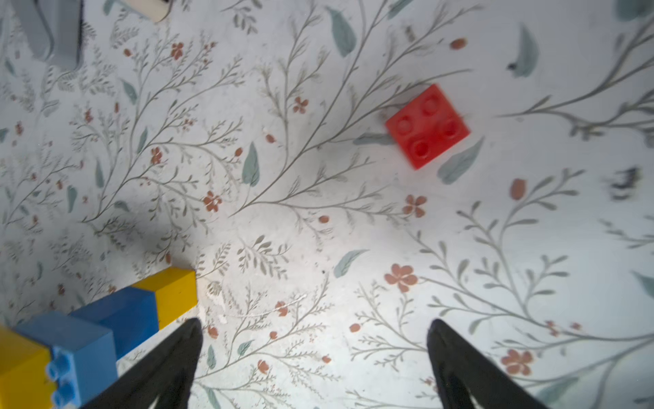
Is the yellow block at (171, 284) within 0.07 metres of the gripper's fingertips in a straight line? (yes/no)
No.
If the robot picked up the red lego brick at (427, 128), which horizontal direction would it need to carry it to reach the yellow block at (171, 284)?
left
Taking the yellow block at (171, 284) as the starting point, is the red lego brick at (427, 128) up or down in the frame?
up
